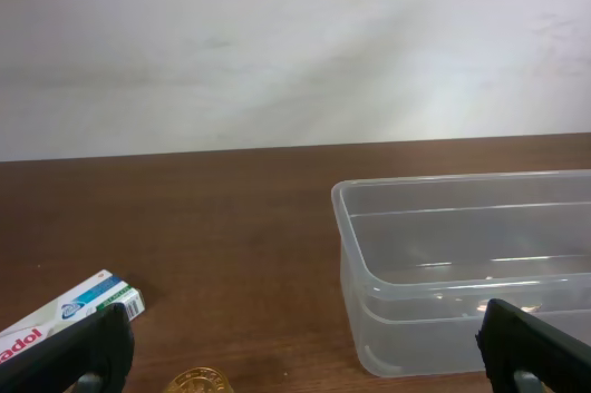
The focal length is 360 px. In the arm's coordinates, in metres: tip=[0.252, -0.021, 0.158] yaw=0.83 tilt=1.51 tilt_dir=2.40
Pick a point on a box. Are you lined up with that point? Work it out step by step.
Box: pixel (104, 291)
Spot straight below the gripper: below the image
Offset right in the image ≈ -0.171 m
Offset up in the image ≈ 0.154 m
Image right, in the arm's axes = (cos(yaw), sin(yaw)) = (cos(0.83), sin(0.83)) = (0.675, 0.738)
Image up, in the arm's axes = (-sin(yaw), cos(yaw)) = (-0.738, 0.675)
Move = offset right × image right + offset up × image up = -0.171 × (0.675, 0.738) + 0.154 × (-0.738, 0.675) = (-0.229, -0.022) m
New position = tip + move = (0.252, -0.021) + (-0.229, -0.022) = (0.023, -0.043) m
Distance to move = √((-0.229)² + (-0.022)²) = 0.230 m
Lined up (within 0.02 m)? 0.230 ≥ 0.02, so no
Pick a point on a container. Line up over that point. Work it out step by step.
Container: pixel (517, 237)
Spot straight below the gripper: below the image
Offset right in the image ≈ 0.206 m
Offset up in the image ≈ 0.221 m
Image right, in the arm's axes = (cos(yaw), sin(yaw)) = (cos(0.83), sin(0.83)) = (0.675, 0.738)
Image up, in the arm's axes = (-sin(yaw), cos(yaw)) = (-0.738, 0.675)
Move = offset right × image right + offset up × image up = 0.206 × (0.675, 0.738) + 0.221 × (-0.738, 0.675) = (-0.024, 0.301) m
New position = tip + move = (0.252, -0.021) + (-0.024, 0.301) = (0.228, 0.280) m
Distance to move = √((-0.024)² + 0.301²) = 0.302 m
Lined up to begin with (within 0.02 m)? 0.302 ≥ 0.02, so no
